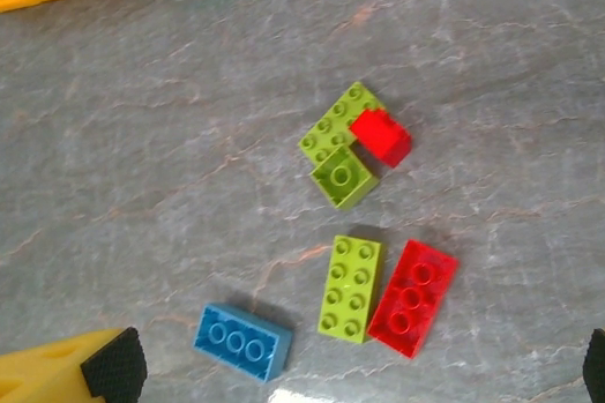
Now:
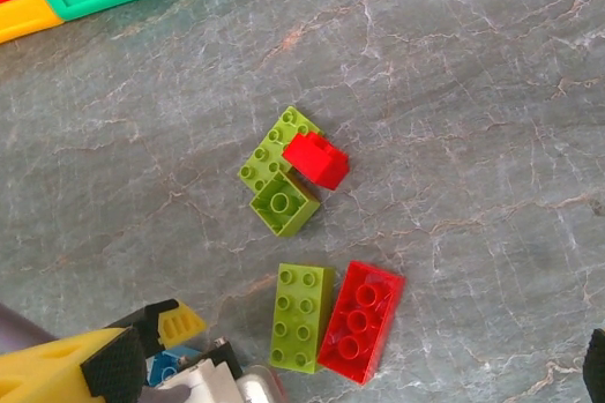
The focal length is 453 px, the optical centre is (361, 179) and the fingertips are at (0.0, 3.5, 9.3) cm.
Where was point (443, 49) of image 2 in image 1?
[518, 38]
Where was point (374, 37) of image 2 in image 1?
[447, 20]
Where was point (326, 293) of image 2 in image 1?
[379, 268]
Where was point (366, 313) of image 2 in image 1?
[419, 291]
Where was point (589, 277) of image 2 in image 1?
out of view
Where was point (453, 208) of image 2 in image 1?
[513, 197]
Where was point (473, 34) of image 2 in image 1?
[551, 26]
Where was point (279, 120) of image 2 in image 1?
[345, 95]
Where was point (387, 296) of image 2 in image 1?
[441, 277]
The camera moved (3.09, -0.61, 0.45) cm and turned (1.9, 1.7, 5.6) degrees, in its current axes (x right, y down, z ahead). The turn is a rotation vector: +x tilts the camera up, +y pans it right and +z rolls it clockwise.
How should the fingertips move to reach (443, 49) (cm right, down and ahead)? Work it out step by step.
Same point in image 1: (518, 38)
Lens distortion: small
Without the rotation = (518, 38) rotated by (-1.9, -1.7, -5.6) degrees = (488, 42)
Disparity in x = 488 - 443 = 45 px
Pixels from centre = 488 - 361 = 127 px
Depth = (focal length * move right - pixels from centre * move ahead) / disparity = (453 * 3.09 - 127 * 0.45) / 45 = (1399.77 - 57.15) / 45 = 1342.62 / 45 = 29.8 cm
Right of the camera = (x - centre x) * depth / focal length = (443 - 361) * 29.8 / 453 = 5.4 cm
Down from the camera = (y - centre y) * depth / focal length = (49 - 179) * 29.8 / 453 = -8.6 cm
From the fingertips = (right, down, depth) - fingertips = (5.4, -8.6, 29.8) - (0.0, 3.5, 9.3) = (5.4, -12.1, 20.5) cm
Between the fingers? no
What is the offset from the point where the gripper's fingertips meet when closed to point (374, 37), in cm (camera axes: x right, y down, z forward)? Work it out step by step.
Same point in image 1: (447, 20)
Lens distortion: small
Without the rotation = (447, 20) rotated by (-1.9, -1.7, -5.6) degrees = (417, 31)
Disparity in x = 417 - 374 = 43 px
Pixels from centre = 417 - 361 = 56 px
Depth = (focal length * move right - pixels from centre * move ahead) / disparity = (453 * 3.09 - 56 * 0.45) / 43 = (1399.77 - 25.2) / 43 = 1374.57 / 43 = 32.0 cm
Right of the camera = (x - centre x) * depth / focal length = (374 - 361) * 32.0 / 453 = 0.9 cm
Down from the camera = (y - centre y) * depth / focal length = (37 - 179) * 32.0 / 453 = -10.0 cm
From the fingertips = (right, down, depth) - fingertips = (0.9, -10.0, 32.0) - (0.0, 3.5, 9.3) = (0.9, -13.5, 22.7) cm
Between the fingers? no
